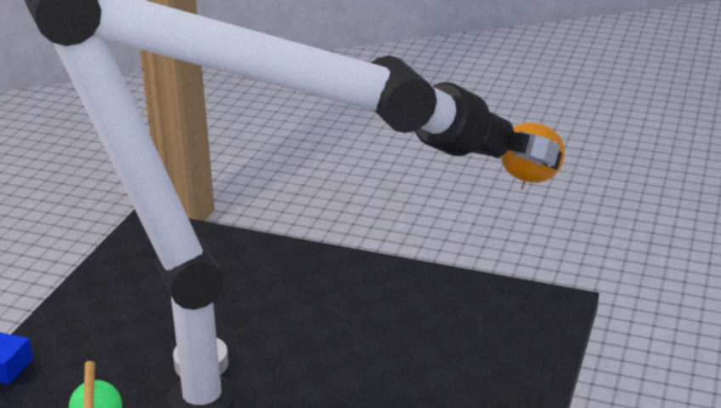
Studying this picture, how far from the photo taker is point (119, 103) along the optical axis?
3.426ft

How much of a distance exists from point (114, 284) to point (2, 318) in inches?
57.53

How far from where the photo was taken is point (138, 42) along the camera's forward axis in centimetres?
101.1

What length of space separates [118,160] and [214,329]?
0.237m

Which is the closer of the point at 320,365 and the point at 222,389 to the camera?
the point at 222,389

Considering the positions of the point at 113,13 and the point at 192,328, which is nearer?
the point at 113,13

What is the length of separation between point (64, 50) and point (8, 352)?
480mm

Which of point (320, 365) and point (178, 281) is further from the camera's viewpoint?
point (320, 365)

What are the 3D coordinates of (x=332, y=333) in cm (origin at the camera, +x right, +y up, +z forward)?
(-3.4, -16.0, 141.6)

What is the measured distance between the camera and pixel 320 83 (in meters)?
1.069

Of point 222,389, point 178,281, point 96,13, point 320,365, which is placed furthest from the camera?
point 320,365

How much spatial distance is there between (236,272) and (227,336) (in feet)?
0.456

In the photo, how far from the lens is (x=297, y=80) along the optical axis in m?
1.063

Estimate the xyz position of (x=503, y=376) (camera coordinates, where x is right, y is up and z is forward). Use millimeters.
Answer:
(167, -202, 1343)

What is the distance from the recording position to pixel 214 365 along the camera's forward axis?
1237mm

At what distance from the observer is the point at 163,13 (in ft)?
3.327

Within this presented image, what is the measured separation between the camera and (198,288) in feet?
3.821

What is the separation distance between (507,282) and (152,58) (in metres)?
1.649

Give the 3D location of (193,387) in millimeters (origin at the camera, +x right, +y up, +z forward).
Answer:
(-181, -199, 1240)

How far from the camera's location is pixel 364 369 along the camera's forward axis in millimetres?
1356

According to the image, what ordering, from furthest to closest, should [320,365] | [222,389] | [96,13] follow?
[320,365], [222,389], [96,13]

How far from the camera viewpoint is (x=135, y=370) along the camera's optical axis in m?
1.359

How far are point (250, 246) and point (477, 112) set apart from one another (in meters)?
0.526
